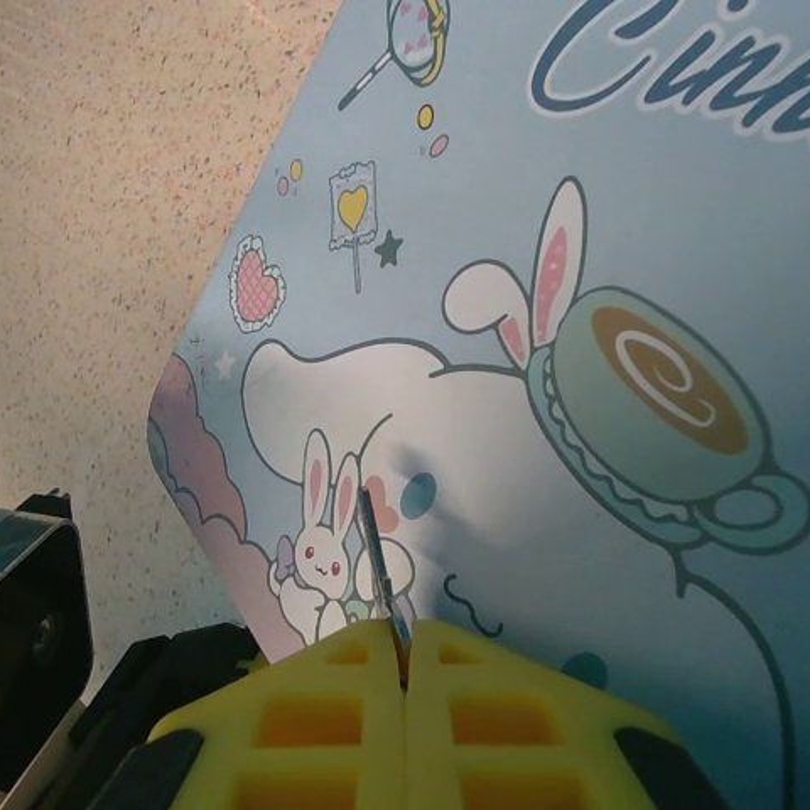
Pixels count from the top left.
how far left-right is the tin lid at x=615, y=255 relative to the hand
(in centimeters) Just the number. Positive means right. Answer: +2.6
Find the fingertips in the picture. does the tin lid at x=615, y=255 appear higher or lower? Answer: higher
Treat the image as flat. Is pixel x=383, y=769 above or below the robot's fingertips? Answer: below
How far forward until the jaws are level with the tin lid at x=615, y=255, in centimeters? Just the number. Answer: 1.6
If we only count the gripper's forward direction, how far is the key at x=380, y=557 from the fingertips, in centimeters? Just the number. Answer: 1.4
